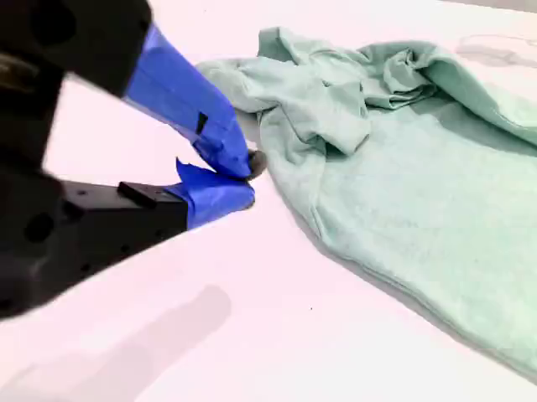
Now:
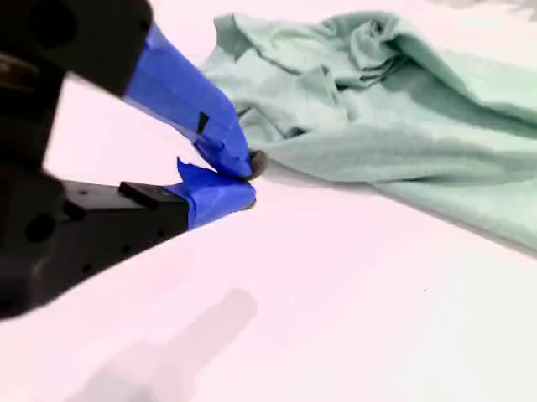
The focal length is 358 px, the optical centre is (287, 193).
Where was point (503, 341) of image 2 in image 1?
out of view
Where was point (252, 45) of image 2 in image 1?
[291, 57]
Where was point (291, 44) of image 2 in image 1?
[327, 63]
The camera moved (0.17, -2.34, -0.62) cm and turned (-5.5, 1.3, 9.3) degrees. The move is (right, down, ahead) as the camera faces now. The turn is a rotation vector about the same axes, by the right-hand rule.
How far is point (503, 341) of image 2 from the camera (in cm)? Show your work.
Same point in image 1: out of view, so can't triangulate
Depth by eye ≈ 18.0 cm
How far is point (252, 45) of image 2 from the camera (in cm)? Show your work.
Same point in image 1: (291, 57)
Lens distortion: too large to triangulate
Depth by eye ≈ 35.3 cm
